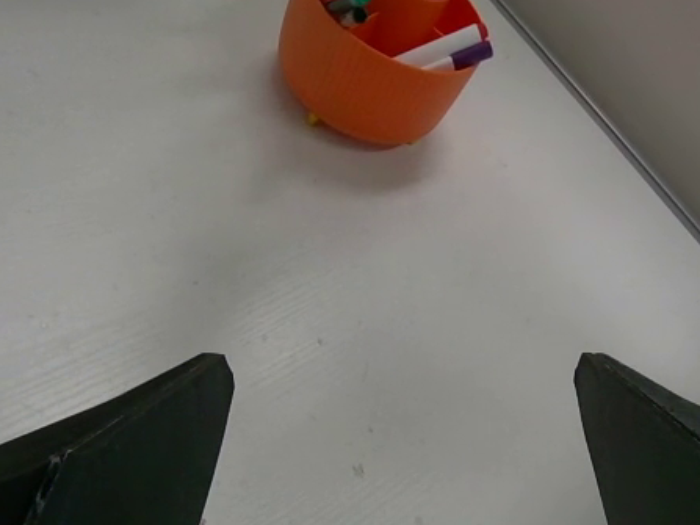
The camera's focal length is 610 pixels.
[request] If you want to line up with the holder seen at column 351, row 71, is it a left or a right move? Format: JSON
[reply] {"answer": "left"}
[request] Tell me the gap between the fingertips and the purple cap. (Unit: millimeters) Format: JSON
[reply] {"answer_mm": 361}
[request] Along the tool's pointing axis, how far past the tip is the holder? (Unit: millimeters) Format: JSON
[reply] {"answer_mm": 306}
